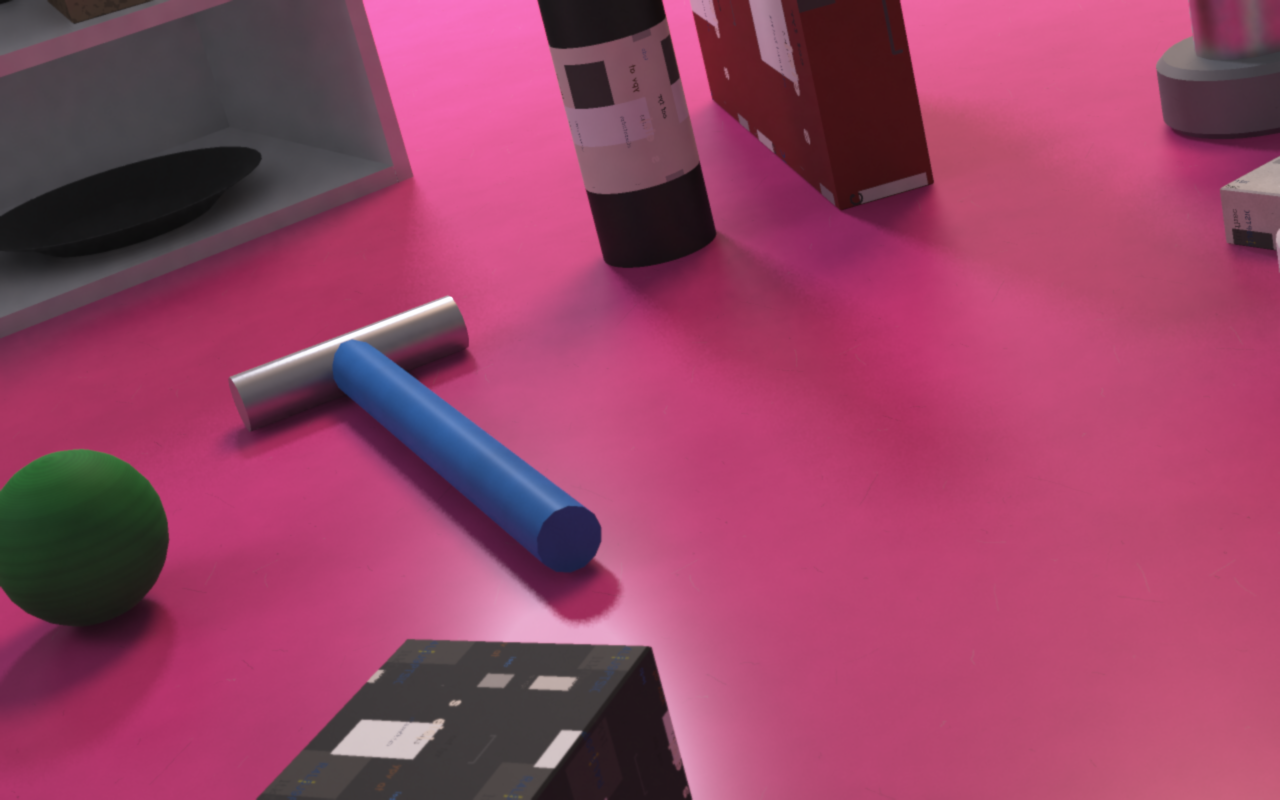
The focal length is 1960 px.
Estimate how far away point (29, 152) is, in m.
1.420
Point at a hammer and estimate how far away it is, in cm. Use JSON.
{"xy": [425, 424], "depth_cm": 79.3}
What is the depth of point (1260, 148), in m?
0.934
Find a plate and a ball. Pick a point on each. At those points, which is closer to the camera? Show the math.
Plate: pixel (125, 203), depth ≈ 132.3 cm
Ball: pixel (80, 537), depth ≈ 71.0 cm
Depths: 71.0 < 132.3
Closer to the camera: ball
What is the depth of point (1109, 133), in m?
1.009
